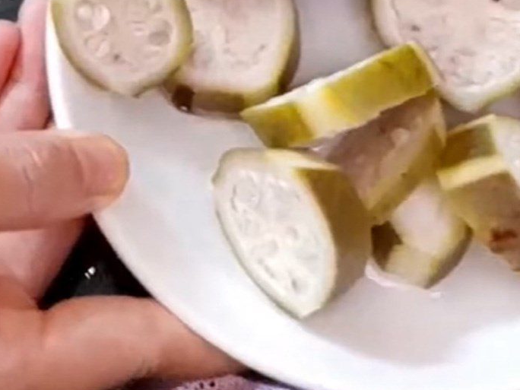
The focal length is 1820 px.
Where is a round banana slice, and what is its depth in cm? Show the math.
Position in the image: (343, 98)
Opposite edges: (256, 133), (431, 65)
Size in pixels = √((431 − 256)² + (133 − 65)²) = 188 px
Real size ≈ 4.3 cm
Depth = focal length × real size ÷ size in pixels = 1820 × 4.3 ÷ 188 = 41.6 cm
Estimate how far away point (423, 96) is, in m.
0.431
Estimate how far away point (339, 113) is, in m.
0.415
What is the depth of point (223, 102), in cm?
43.6
